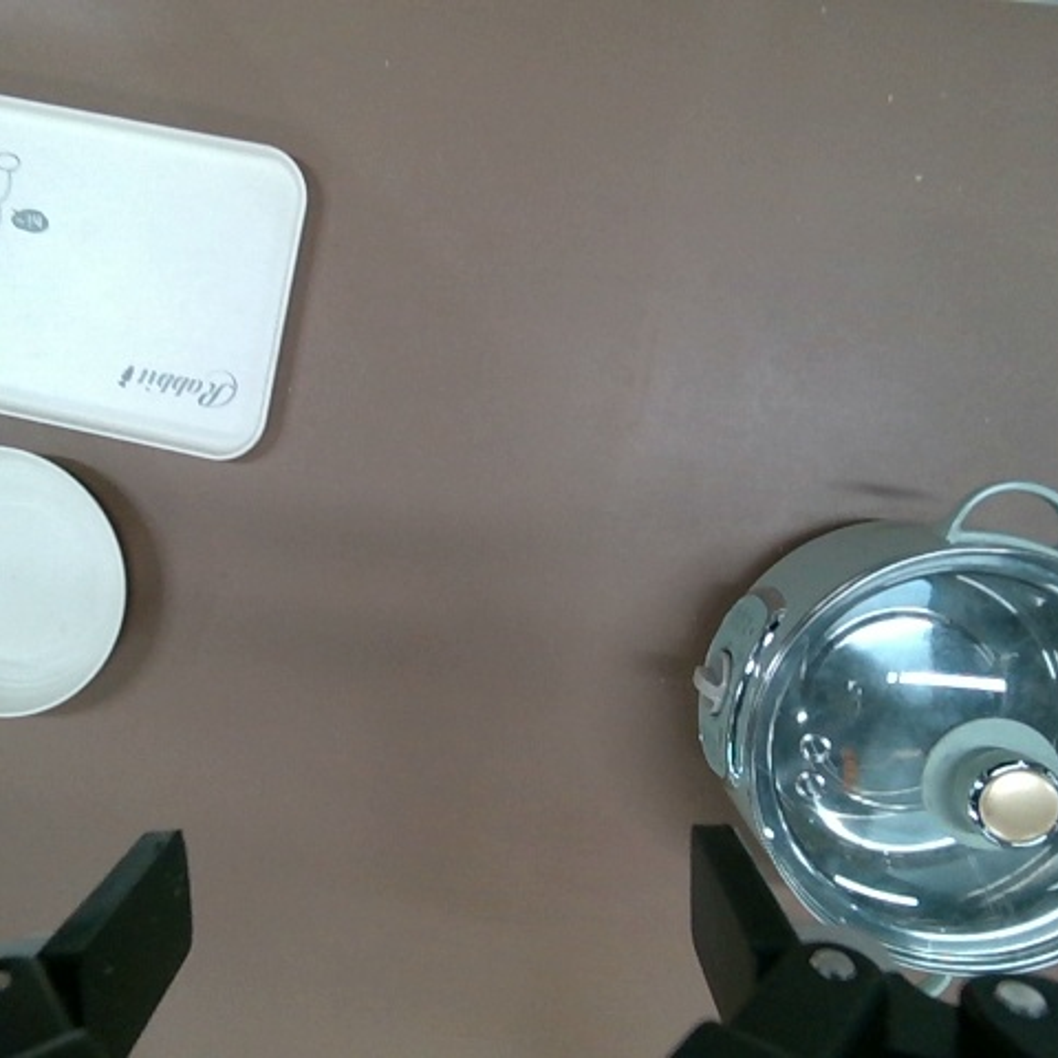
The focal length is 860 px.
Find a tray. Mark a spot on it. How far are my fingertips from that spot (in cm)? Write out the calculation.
Where the fingertips would meet: at (440, 843), depth ≈ 16.4 cm
Tray: at (82, 270), depth ≈ 61.3 cm
Forward = object depth - fingertip depth = 61.3 - 16.4 = 44.9 cm
Right of the fingertips ≈ -28.9 cm
Down from the fingertips ≈ -25.0 cm
Total distance = √(forward² + right² + down²) = √(44.9² + (-28.9)² + (-25.0)²) = 59.0 cm
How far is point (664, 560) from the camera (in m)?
0.60
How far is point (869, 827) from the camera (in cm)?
53.5
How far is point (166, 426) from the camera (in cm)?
61.7
